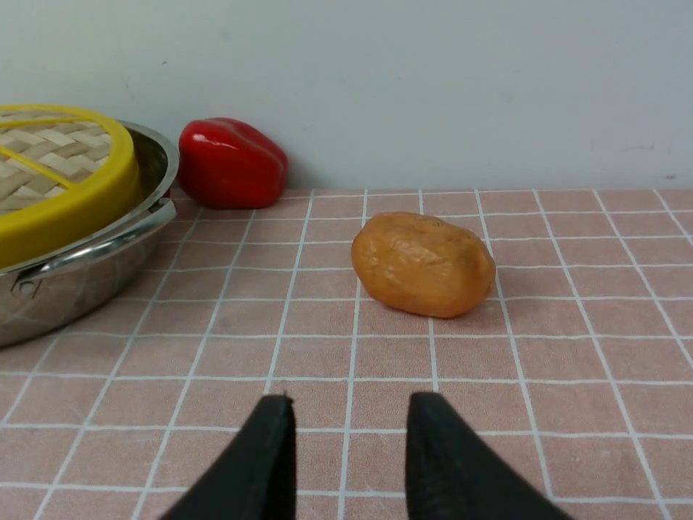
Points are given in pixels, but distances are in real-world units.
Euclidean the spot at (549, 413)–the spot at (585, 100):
28.0 cm.
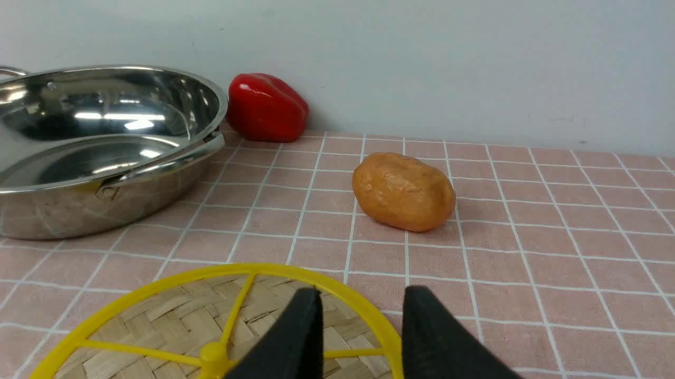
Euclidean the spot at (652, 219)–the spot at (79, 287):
46.1 cm.
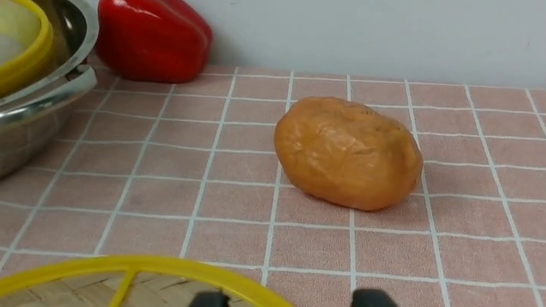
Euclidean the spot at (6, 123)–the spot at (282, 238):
15.4 cm.
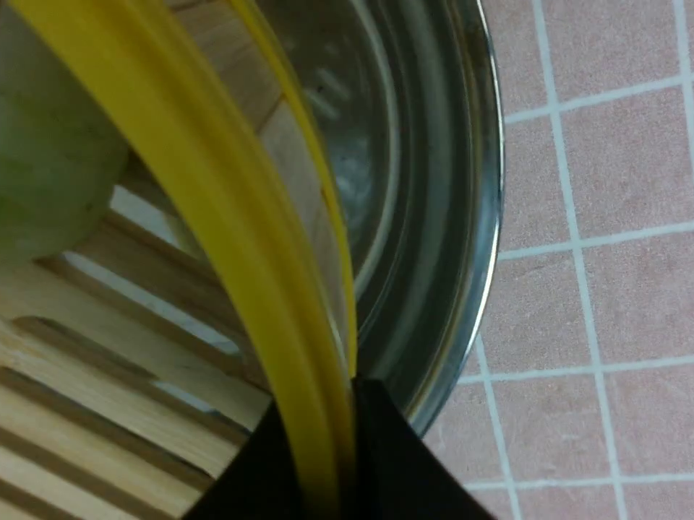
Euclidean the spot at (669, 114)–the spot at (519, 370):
10.2 cm.
